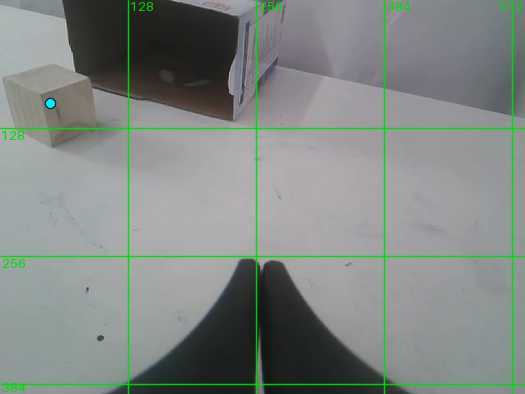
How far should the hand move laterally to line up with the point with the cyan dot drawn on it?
21.4 centimeters to the left
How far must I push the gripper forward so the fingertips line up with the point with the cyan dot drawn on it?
32.4 centimeters
